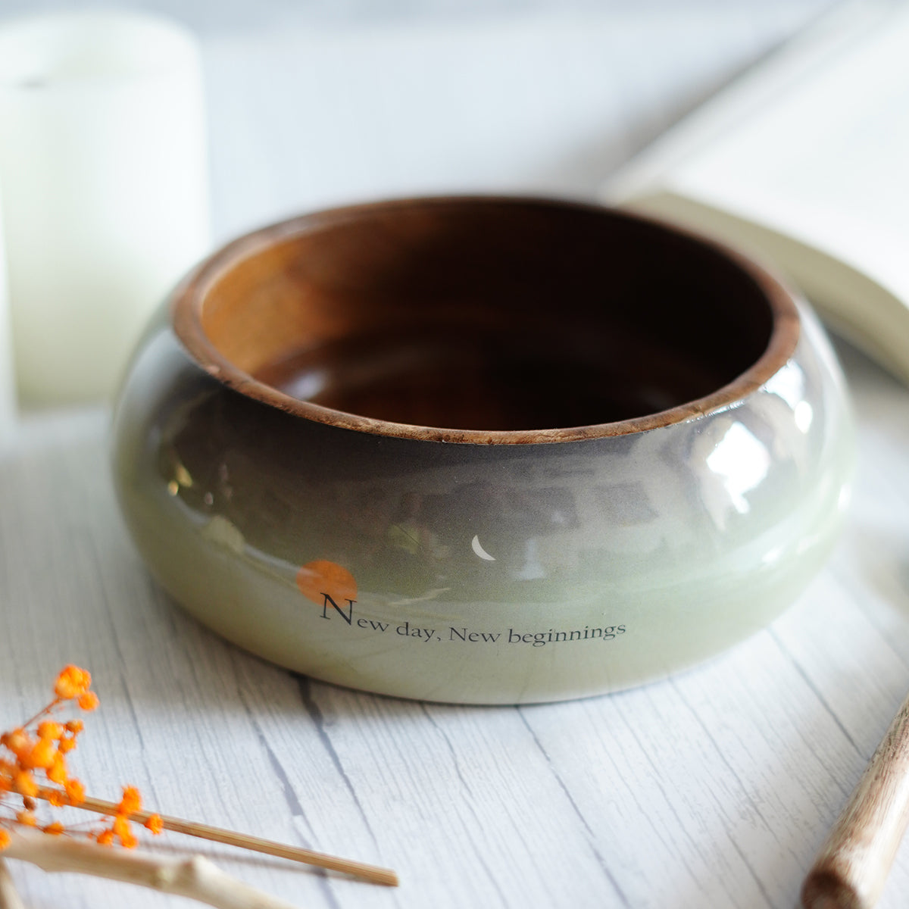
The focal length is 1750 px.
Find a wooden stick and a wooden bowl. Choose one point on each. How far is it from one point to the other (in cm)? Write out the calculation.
Wooden stick: at (248, 841), depth ≈ 37.9 cm
Wooden bowl: at (480, 449), depth ≈ 38.4 cm
Gap across the image ≈ 9.9 cm
Depth gap = 38.4 - 37.9 = 0.5 cm
Distance = √(gap across the image² + depth gap²) = √(9.9² + 0.5²) = 9.9 cm
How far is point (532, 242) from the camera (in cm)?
52.5
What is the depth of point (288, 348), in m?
0.518
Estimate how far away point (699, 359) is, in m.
0.513
